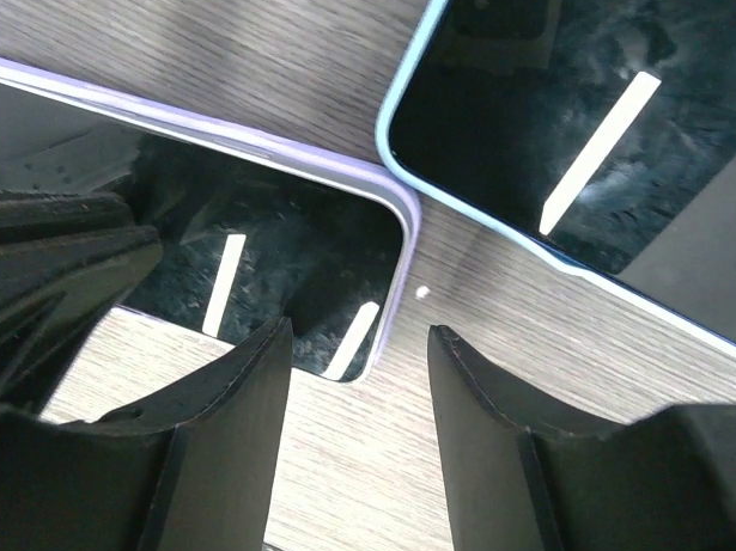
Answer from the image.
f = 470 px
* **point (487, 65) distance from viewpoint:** 4.2 in
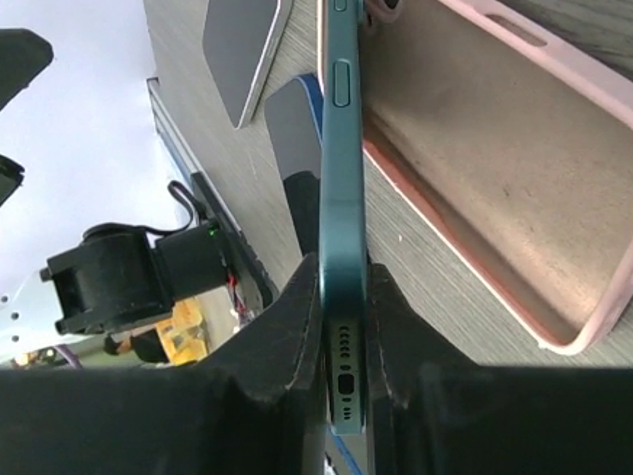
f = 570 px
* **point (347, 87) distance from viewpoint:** 4.8 in
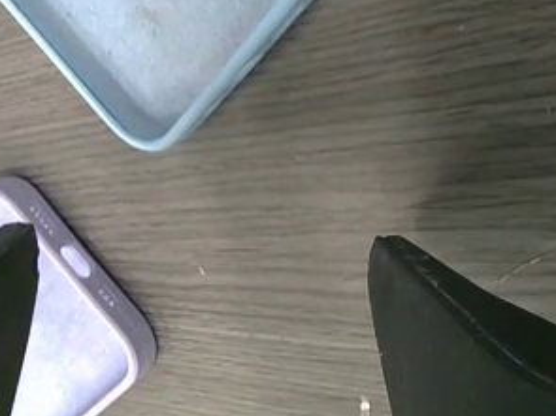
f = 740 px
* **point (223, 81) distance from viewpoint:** 6.1 in
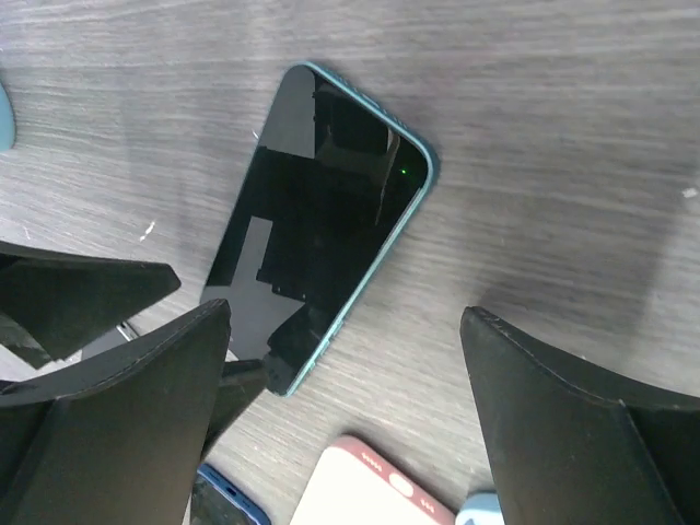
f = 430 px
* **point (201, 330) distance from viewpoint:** 4.8 in
